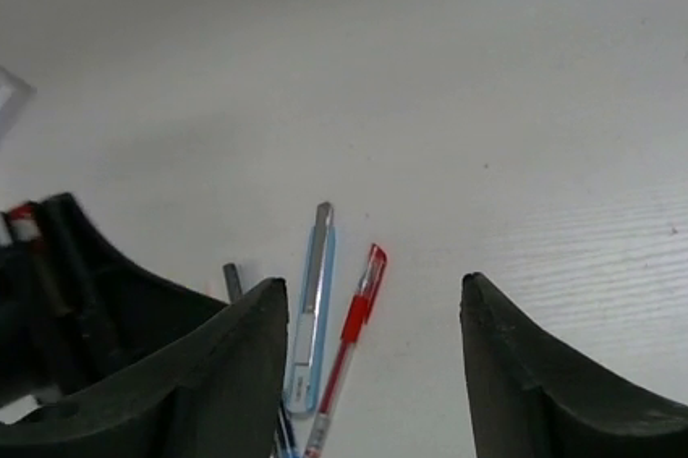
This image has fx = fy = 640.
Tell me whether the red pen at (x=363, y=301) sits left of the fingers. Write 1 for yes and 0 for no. 1
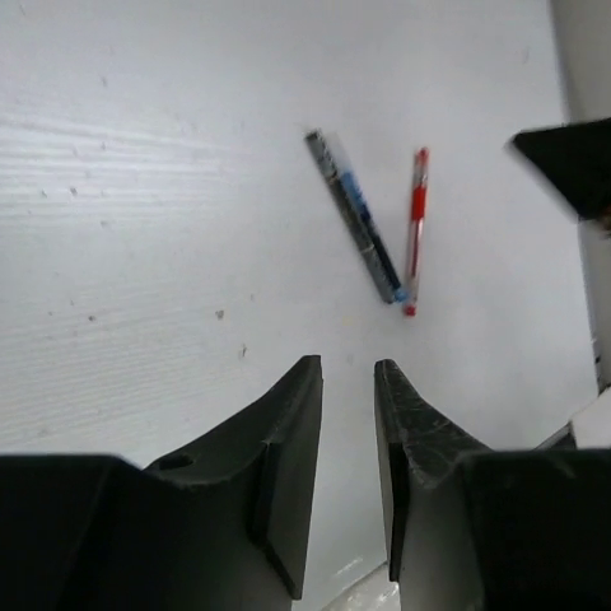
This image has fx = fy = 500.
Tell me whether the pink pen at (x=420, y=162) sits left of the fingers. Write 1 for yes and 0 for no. 0
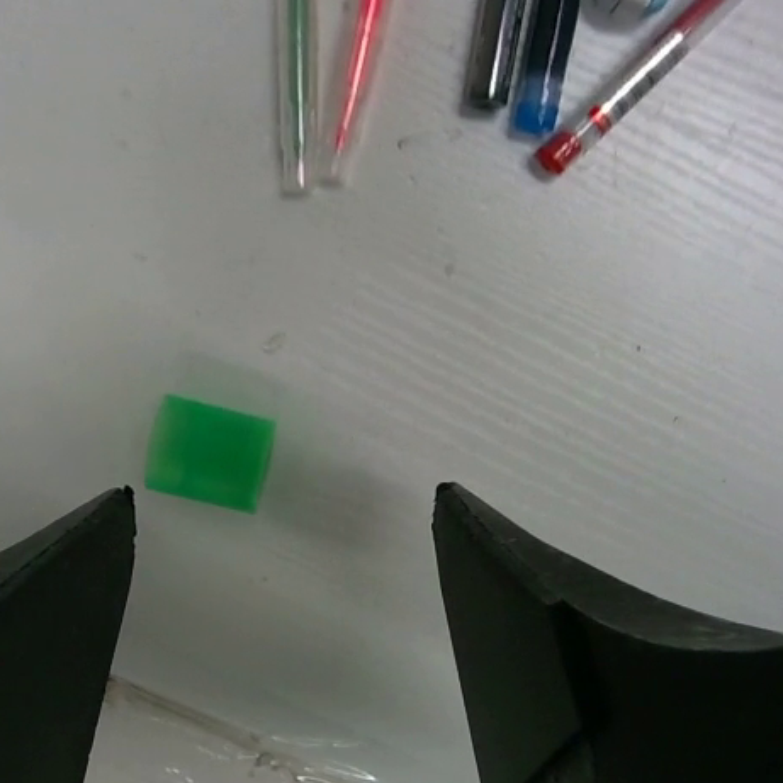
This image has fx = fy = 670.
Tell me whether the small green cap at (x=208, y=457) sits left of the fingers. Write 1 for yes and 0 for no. 1
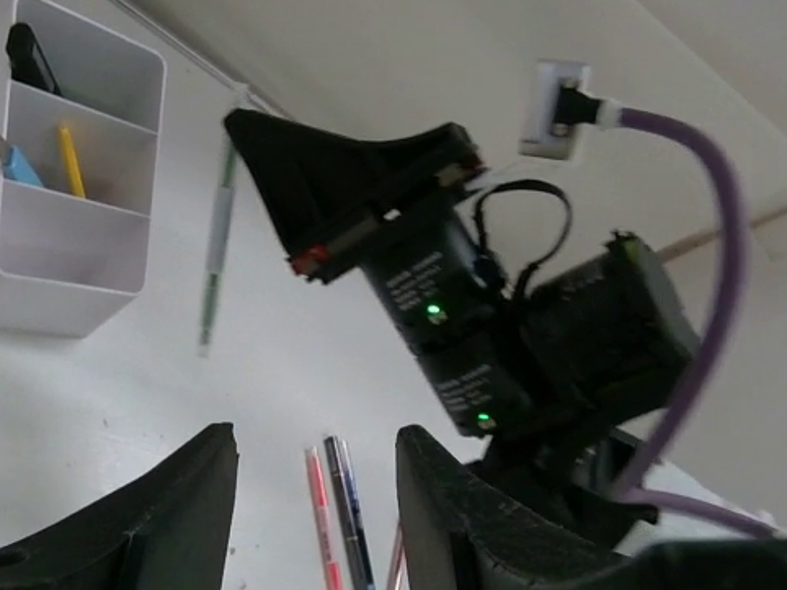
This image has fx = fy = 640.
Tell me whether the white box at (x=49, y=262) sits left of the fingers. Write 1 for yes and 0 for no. 1
